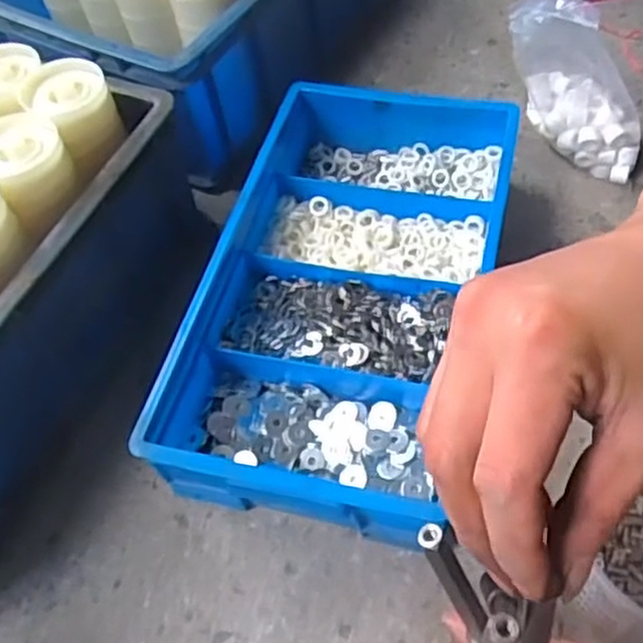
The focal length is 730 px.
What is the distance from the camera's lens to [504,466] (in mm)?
218

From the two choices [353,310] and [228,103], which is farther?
[228,103]

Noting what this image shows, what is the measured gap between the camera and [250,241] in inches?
22.88

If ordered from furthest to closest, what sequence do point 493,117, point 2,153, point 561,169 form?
point 561,169 → point 493,117 → point 2,153

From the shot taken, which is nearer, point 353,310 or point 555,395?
point 555,395

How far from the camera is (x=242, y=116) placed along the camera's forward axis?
667mm

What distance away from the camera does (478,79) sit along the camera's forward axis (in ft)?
2.38

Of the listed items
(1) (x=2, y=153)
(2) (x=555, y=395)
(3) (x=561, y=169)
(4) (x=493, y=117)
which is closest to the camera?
(2) (x=555, y=395)

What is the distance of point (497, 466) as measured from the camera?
0.717ft

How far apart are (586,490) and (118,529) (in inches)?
14.43

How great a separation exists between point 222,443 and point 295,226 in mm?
187

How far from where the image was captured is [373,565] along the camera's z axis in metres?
0.48

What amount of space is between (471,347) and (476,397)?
0.052 feet

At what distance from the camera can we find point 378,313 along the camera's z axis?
51.9 cm

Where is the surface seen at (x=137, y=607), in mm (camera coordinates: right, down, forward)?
(-117, 181, 489)

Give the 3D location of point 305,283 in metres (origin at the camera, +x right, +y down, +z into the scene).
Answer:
(-0.011, -0.029, 0.546)

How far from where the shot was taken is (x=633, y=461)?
23.3cm

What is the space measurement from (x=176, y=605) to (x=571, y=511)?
0.32 metres

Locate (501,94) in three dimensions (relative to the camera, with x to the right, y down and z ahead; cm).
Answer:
(18.5, -23.3, 72.0)

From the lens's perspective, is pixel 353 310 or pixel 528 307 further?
pixel 353 310

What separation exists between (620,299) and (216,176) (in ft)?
1.67

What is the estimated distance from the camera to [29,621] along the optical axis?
19.49 inches

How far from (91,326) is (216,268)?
0.375 ft
